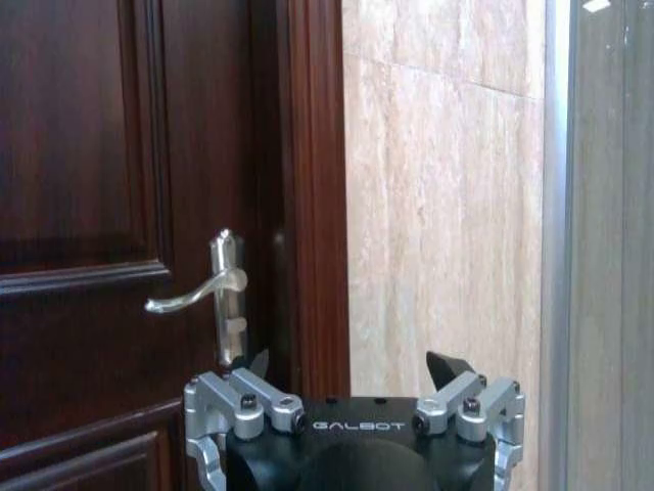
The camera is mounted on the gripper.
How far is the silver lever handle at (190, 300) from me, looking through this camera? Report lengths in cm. 40.3 centimetres
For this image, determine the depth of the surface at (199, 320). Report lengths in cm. 44.3 centimetres
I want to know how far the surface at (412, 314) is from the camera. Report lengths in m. 0.497 metres
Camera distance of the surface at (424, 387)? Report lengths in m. 0.520 metres
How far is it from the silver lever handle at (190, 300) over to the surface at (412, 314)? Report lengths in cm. 30.7 centimetres
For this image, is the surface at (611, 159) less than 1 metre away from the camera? yes
